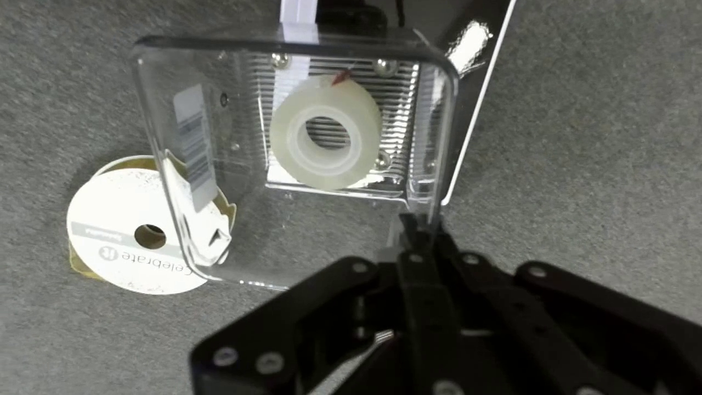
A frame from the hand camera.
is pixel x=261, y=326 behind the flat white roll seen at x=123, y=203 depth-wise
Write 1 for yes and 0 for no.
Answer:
0
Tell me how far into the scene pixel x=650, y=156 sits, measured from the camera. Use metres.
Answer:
0.295
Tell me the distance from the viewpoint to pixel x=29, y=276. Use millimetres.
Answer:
290
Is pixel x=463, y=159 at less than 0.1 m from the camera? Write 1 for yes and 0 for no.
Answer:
0
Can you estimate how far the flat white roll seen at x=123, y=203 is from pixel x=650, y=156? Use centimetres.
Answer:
36.7
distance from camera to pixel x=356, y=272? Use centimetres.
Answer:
11.6
